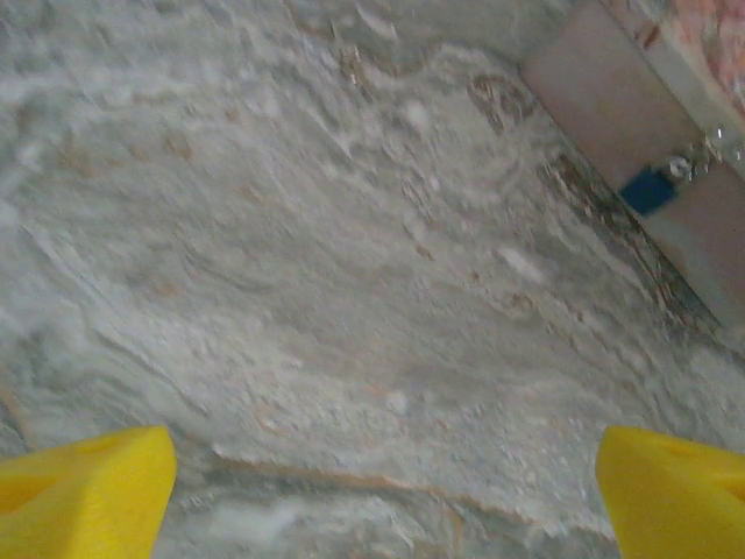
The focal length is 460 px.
- the pink box located at [632, 92] depth along approach from the fingertips (cm): 22.6
- the pink box located at [632, 92] left/right of gripper: right
- Image-frame vertical shift to point the gripper at the pink box located at [632, 92]: up
